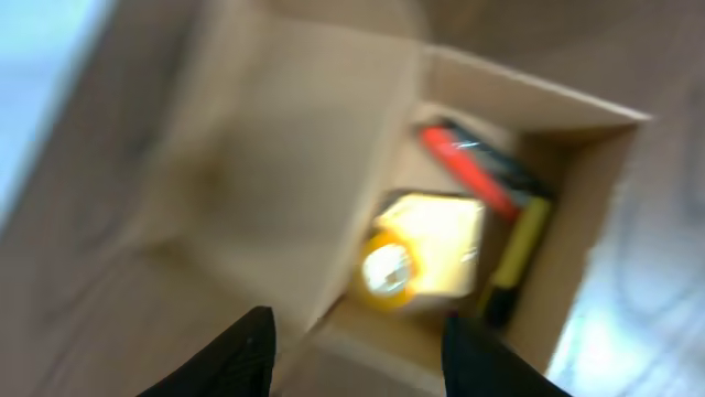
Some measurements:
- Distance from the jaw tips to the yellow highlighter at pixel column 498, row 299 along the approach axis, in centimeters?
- Roughly 14.6 centimeters
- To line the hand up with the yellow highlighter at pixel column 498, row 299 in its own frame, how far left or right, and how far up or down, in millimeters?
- Right: 113 millimeters; down: 122 millimeters
